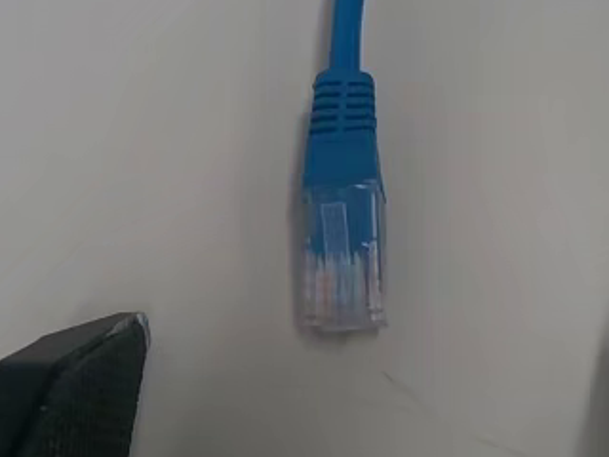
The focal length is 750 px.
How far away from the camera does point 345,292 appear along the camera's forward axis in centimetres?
10.8

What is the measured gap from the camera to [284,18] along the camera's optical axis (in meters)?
0.137

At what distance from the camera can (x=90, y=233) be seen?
0.115 m

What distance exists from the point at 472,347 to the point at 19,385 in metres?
0.065

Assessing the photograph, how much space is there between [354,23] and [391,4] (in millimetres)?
16

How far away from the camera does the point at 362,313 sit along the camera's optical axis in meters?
0.108

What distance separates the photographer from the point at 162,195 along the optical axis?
11.9cm

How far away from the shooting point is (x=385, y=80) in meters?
0.132

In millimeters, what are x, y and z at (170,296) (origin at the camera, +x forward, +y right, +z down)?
(111, -19, 10)

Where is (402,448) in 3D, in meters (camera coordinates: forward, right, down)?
(0.103, 0.014, 0.031)

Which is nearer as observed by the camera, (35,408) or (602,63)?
(35,408)

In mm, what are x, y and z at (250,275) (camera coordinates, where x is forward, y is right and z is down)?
(114, -8, 7)

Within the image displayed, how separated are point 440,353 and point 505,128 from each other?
43mm

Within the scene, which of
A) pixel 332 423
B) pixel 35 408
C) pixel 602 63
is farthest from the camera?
pixel 602 63

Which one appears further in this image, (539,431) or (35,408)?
(539,431)

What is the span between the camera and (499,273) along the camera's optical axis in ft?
0.382

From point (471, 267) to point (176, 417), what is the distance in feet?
0.163

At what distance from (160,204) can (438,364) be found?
0.049 meters

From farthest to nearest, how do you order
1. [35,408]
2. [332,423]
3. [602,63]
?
1. [602,63]
2. [332,423]
3. [35,408]

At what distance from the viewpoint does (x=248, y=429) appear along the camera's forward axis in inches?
4.03

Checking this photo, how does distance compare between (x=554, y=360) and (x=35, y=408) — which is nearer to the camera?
(x=35, y=408)

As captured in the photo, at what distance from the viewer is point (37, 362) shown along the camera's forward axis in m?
0.076
